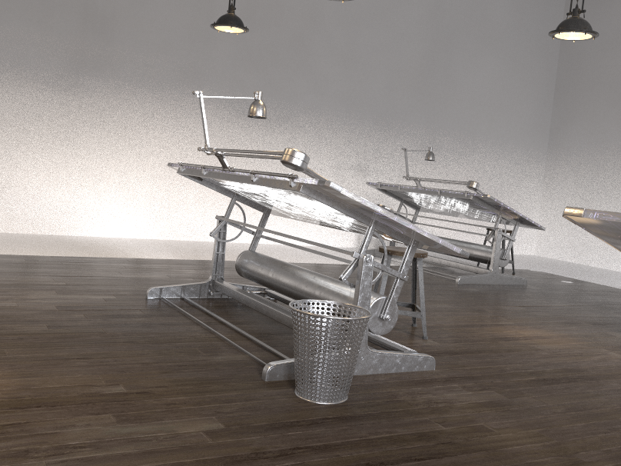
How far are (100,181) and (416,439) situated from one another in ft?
19.0

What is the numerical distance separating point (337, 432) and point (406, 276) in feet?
3.59

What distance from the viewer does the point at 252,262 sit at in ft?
14.8

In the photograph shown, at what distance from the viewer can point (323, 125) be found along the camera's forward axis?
350 inches

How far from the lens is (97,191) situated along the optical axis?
7.50 metres

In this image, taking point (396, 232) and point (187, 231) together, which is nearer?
point (396, 232)

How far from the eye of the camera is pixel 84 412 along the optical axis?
8.00 ft

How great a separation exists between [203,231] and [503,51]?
216 inches

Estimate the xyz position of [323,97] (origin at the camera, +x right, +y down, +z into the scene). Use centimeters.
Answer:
(17, -177, 884)

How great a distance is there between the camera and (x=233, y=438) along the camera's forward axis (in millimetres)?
2357

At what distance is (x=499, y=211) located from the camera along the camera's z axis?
711 cm

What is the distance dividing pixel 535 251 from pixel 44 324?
362 inches

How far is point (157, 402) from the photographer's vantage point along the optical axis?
2.62 metres

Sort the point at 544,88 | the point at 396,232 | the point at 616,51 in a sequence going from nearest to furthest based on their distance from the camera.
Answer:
the point at 396,232 < the point at 616,51 < the point at 544,88

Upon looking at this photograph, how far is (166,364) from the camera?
310 cm

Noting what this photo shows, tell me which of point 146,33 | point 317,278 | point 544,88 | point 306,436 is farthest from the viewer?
point 544,88

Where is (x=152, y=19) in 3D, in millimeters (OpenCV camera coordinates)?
(-1787, -2414, 7558)

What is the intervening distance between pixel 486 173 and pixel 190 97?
16.0ft

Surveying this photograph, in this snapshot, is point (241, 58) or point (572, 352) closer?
point (572, 352)

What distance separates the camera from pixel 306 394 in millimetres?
2915

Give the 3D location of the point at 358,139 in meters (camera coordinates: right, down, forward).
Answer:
(0.65, -1.26, 9.20)

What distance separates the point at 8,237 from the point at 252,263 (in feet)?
11.2

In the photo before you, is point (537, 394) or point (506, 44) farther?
point (506, 44)
